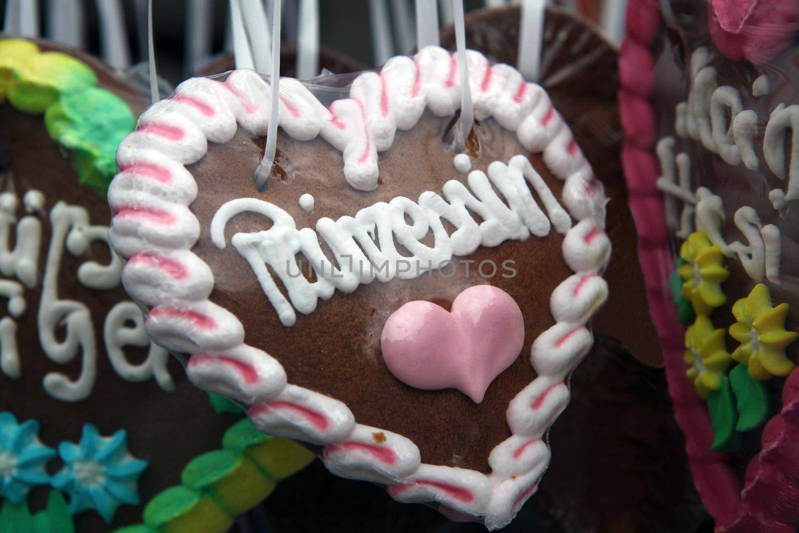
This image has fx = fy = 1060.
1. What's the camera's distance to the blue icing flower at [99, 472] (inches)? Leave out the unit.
13.5
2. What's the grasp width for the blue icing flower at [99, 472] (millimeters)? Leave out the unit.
24
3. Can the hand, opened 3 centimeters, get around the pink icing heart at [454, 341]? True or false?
false
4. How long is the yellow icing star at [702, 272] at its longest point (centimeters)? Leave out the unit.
2.6
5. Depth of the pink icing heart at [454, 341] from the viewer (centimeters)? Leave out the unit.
30.2
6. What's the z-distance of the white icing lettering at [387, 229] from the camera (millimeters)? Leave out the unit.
303
